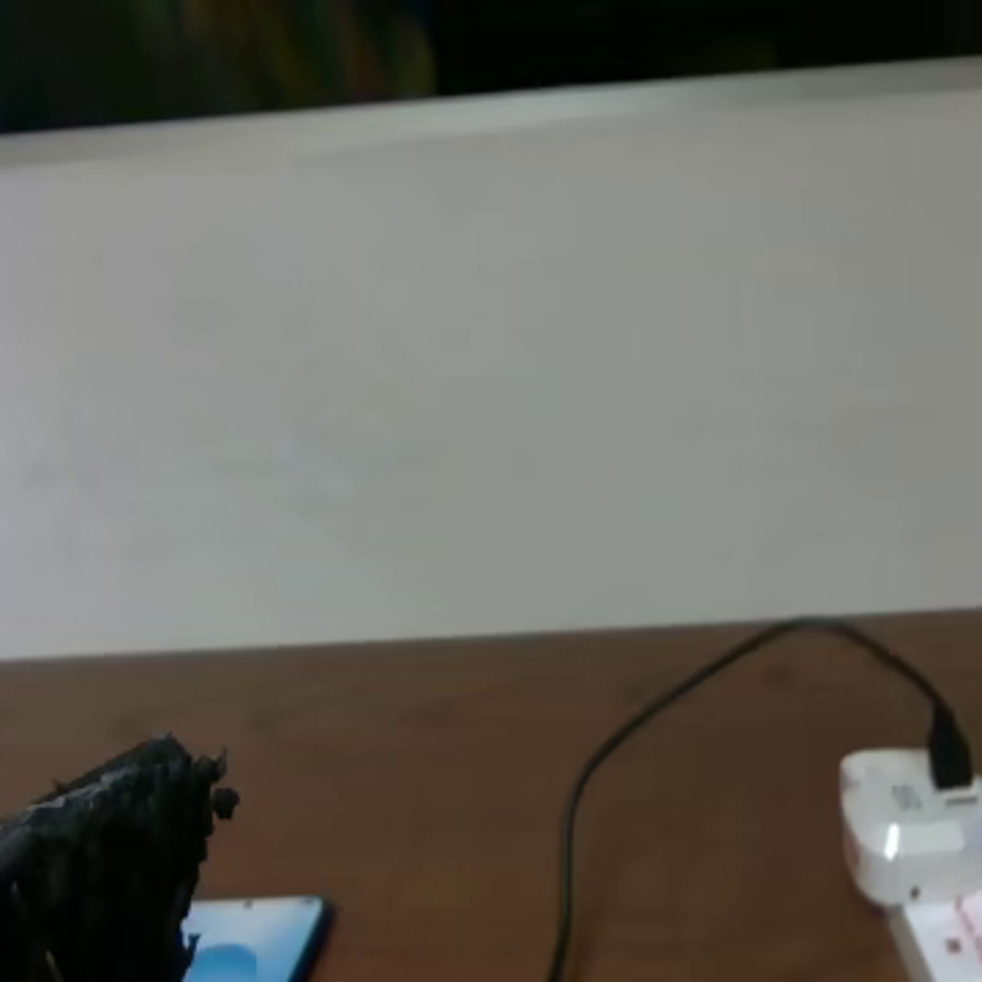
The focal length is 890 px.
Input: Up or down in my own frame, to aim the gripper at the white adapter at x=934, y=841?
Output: Down
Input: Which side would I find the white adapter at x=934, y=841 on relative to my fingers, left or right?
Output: Right
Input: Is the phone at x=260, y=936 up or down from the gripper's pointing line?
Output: Down
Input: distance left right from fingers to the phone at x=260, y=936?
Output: Left by 15.6 centimetres
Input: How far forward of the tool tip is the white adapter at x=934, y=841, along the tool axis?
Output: About 18.5 centimetres
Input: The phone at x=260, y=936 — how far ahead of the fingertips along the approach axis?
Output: About 19.2 centimetres
